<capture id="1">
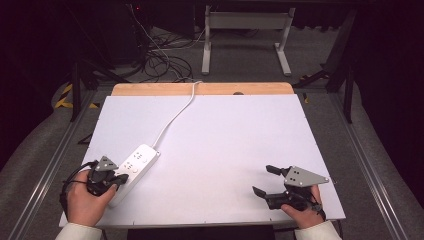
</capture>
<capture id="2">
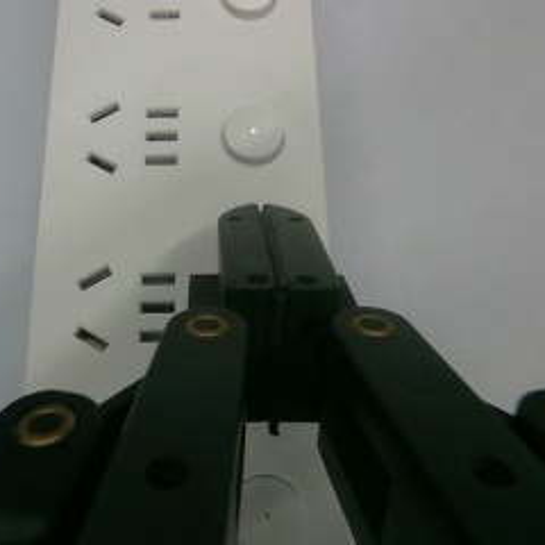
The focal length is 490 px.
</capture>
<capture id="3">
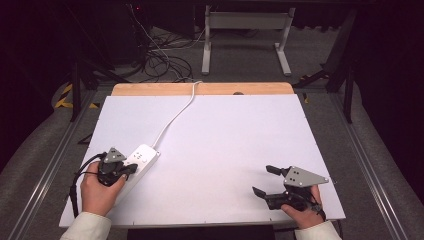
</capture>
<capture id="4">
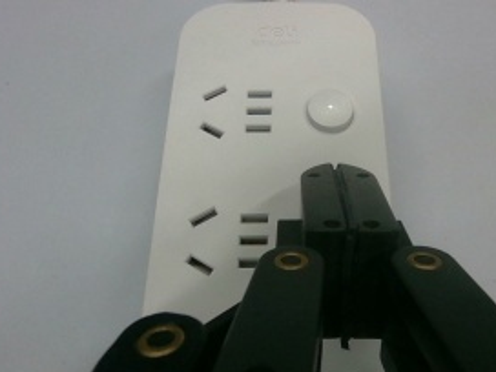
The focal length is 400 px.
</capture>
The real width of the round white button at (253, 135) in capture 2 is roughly 15 millimetres.
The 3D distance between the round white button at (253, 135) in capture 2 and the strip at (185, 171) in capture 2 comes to 19 millimetres.
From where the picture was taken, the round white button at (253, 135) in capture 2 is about 122 millimetres away.
